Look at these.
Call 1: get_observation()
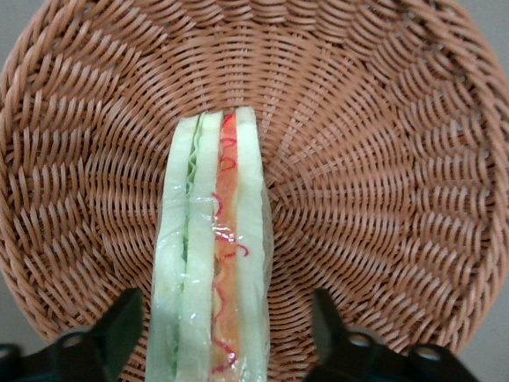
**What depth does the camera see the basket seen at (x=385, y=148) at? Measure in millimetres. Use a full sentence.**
Along the camera's viewing axis, the basket seen at (x=385, y=148) is 214mm out.

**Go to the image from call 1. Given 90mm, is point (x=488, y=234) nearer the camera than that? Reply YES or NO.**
NO

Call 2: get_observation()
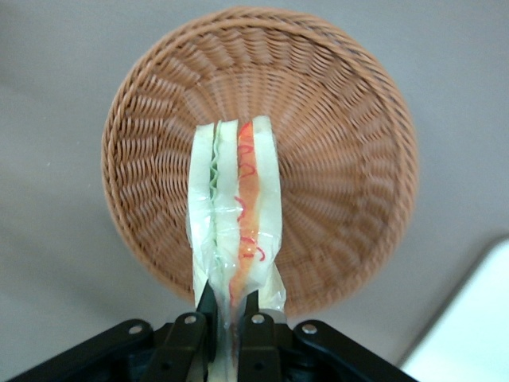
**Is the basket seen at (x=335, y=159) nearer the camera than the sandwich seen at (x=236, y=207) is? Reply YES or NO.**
NO

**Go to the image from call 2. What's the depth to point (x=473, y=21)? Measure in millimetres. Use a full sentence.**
Point (x=473, y=21) is at a depth of 280mm.

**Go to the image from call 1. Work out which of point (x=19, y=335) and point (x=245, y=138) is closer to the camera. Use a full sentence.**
Comparing how far point (x=19, y=335) and point (x=245, y=138) are from the camera, the nearer is point (x=245, y=138).

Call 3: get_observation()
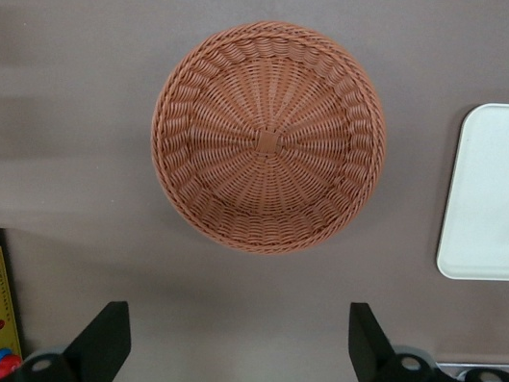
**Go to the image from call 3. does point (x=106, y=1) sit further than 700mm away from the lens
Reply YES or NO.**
NO

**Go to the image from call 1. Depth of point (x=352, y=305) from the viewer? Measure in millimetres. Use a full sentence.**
The camera's distance to point (x=352, y=305) comes out to 237mm.

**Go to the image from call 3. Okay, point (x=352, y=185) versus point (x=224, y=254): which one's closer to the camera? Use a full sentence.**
Between point (x=352, y=185) and point (x=224, y=254), the one closer to the camera is point (x=352, y=185).

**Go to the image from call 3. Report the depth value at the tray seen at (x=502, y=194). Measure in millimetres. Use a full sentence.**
Measured from the camera, the tray seen at (x=502, y=194) is 522mm away.

